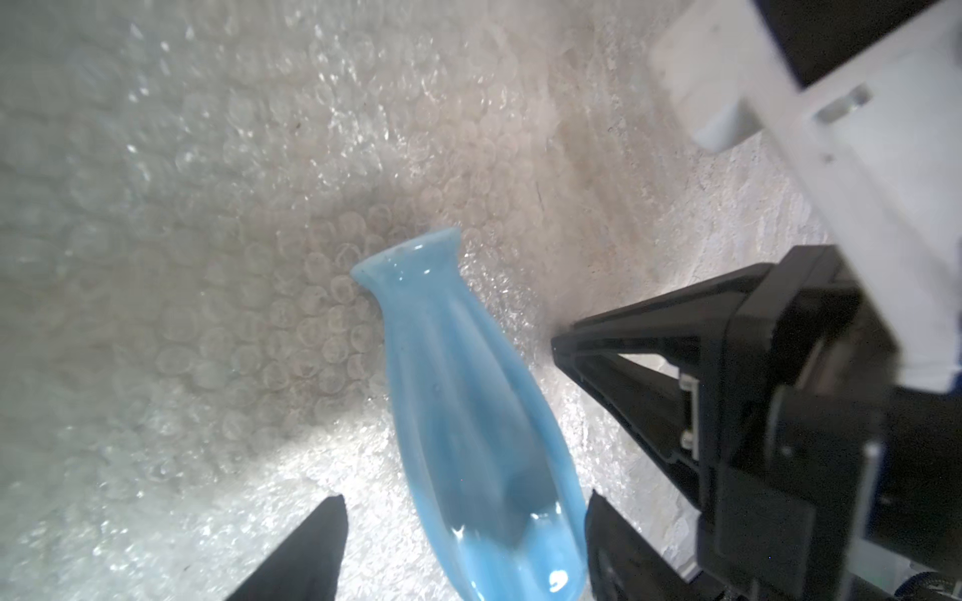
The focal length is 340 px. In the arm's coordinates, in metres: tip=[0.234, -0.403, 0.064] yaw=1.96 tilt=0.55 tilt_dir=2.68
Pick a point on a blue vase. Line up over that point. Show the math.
Blue vase: pixel (499, 556)
Where the gripper would land: (424, 424)
Offset right in the image ~ 0.013 m
Offset up in the image ~ -0.027 m
Image right, in the arm's axes = (cos(yaw), sin(yaw)) = (cos(1.96), sin(1.96)) = (-0.379, 0.925)
Image up, in the arm's axes = (-sin(yaw), cos(yaw)) = (-0.925, -0.379)
Move = offset right * image right + offset up * image up = 0.013 * (-0.379, 0.925) + (-0.027) * (-0.925, -0.379) = (0.020, 0.022) m
Goal = tip + move = (0.234, -0.403) + (0.020, 0.022) = (0.254, -0.381) m
Distance to move = sqrt(0.020**2 + 0.022**2) = 0.030 m
Already lined up (within 0.02 m)? 0.030 >= 0.02, so no
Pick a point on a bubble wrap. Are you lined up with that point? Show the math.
Bubble wrap: pixel (228, 142)
Where the gripper would land: (424, 424)
Offset right in the image ~ -0.059 m
Offset up in the image ~ 0.097 m
Image right, in the arm's axes = (cos(yaw), sin(yaw)) = (cos(1.96), sin(1.96)) = (-0.379, 0.925)
Image up, in the arm's axes = (-sin(yaw), cos(yaw)) = (-0.925, -0.379)
Move = offset right * image right + offset up * image up = -0.059 * (-0.379, 0.925) + 0.097 * (-0.925, -0.379) = (-0.067, -0.091) m
Goal = tip + move = (0.234, -0.403) + (-0.067, -0.091) = (0.167, -0.494) m
Distance to move = sqrt((-0.067)**2 + (-0.091)**2) = 0.113 m
Lined up (within 0.02 m)? 0.113 >= 0.02, so no
